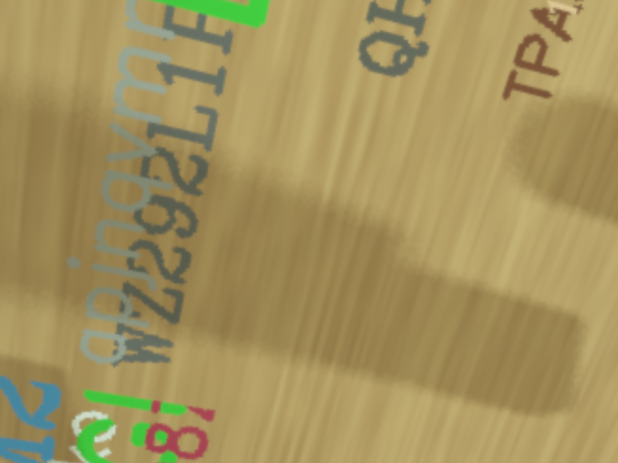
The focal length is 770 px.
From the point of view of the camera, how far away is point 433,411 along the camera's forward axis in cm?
17.1

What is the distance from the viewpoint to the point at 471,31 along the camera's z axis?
13.1cm

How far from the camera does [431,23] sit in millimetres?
131

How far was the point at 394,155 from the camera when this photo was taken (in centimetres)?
14.3
